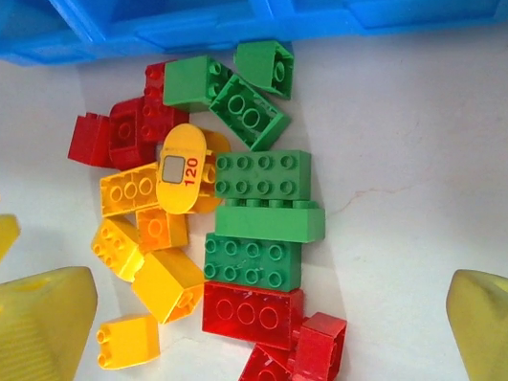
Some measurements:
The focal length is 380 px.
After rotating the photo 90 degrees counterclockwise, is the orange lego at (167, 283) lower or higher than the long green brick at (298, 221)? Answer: Lower.
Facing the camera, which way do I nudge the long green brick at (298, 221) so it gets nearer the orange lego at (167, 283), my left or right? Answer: Right.
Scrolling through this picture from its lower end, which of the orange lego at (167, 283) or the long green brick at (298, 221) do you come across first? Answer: The orange lego.
